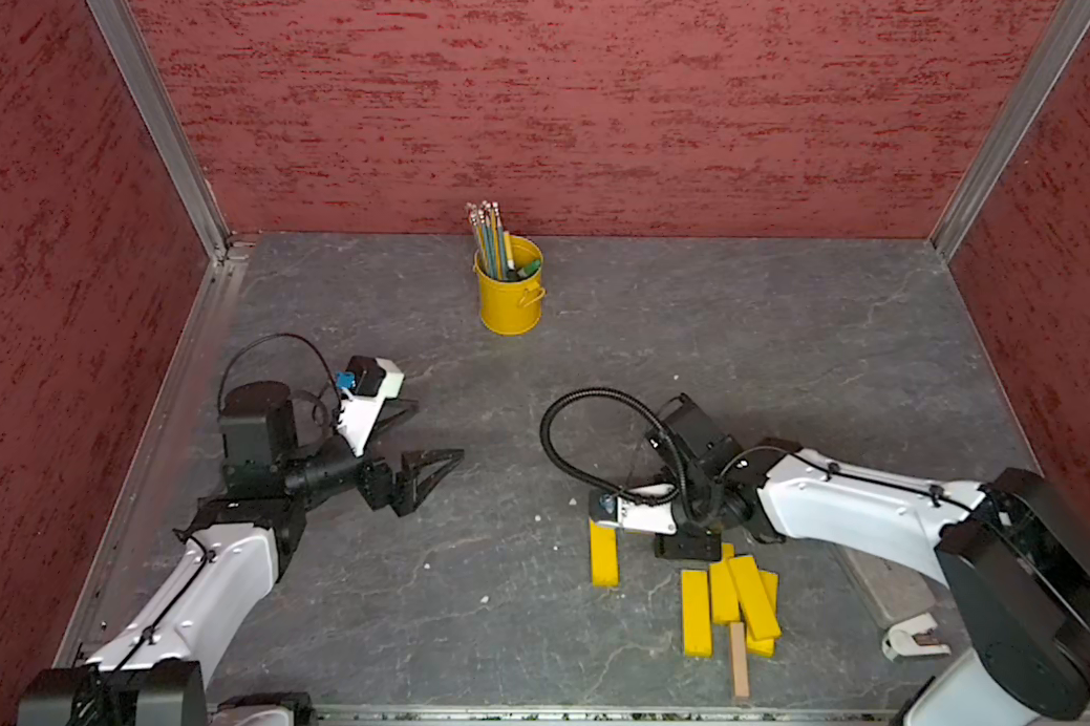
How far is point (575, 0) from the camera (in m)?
0.944
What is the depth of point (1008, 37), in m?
0.999
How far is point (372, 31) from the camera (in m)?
0.981
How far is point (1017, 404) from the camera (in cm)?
108.8
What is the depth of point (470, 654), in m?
0.833
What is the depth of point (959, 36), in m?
0.991
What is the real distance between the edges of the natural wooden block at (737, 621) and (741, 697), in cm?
7.5
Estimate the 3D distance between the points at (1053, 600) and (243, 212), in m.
1.162
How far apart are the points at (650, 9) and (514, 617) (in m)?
0.752
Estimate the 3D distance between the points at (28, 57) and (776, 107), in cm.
91.6
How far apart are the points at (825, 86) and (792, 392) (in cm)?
42.4
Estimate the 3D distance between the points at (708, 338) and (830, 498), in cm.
54.6
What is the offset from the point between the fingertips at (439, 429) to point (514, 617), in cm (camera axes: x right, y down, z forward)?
8.1, 21.7, 3.1
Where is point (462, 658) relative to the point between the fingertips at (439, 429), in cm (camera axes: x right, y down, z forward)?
2.5, 25.1, 0.4
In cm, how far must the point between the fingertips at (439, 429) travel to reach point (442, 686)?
27.5
